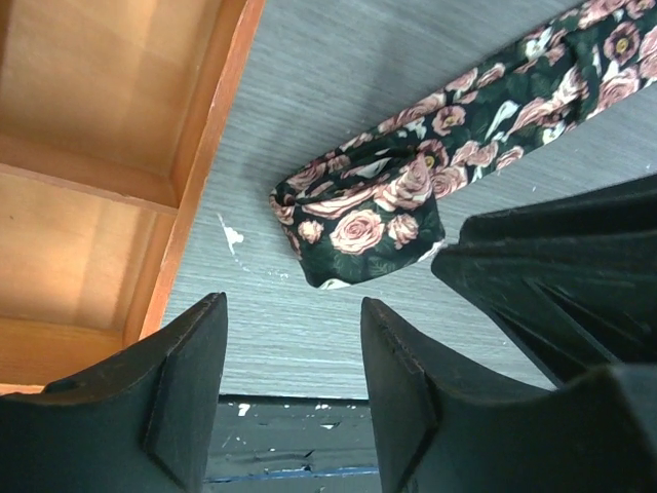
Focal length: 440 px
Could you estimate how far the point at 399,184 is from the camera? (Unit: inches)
The point at 399,184 sits about 7.6 in away.
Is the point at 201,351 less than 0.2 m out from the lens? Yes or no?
Yes.
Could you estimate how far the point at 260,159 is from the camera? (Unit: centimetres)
21.3 cm from the camera.
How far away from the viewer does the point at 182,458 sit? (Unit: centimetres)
8.7 cm, roughly.
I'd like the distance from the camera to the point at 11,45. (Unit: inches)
I'd say 6.0 in.
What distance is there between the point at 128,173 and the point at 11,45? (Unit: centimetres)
6.0 cm or so.
